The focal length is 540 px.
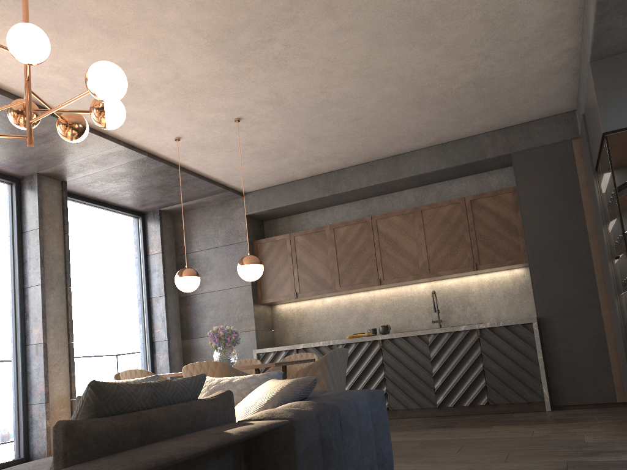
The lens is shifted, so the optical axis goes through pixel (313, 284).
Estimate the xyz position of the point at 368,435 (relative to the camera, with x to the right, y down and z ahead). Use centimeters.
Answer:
(26, 72, 258)

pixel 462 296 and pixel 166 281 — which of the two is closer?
pixel 462 296

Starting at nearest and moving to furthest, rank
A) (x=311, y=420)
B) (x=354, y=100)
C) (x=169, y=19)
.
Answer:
(x=311, y=420) < (x=169, y=19) < (x=354, y=100)

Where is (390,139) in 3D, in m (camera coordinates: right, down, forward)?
(0.85, -1.59, 5.95)

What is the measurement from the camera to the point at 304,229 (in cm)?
741

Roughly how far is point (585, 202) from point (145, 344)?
5.56m

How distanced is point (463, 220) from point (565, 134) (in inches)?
53.5

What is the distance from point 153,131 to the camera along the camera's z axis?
16.9 feet

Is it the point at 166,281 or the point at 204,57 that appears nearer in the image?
the point at 204,57

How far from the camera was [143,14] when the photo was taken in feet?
11.4

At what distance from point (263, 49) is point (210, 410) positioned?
302 cm

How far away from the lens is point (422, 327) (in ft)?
21.8

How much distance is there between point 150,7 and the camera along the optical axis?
3.40 metres

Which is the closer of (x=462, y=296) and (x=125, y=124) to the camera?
(x=125, y=124)

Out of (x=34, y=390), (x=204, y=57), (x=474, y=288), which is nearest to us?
(x=204, y=57)

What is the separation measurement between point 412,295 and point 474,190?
147cm

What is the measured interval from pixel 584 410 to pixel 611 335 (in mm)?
783

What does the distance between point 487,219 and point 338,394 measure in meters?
4.11

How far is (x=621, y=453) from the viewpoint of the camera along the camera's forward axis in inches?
132

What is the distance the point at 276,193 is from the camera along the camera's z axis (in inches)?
279

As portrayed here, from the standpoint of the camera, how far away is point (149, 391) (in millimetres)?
1721

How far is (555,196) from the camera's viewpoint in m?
5.65

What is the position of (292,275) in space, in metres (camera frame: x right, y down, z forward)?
(-0.28, -0.12, 7.04)
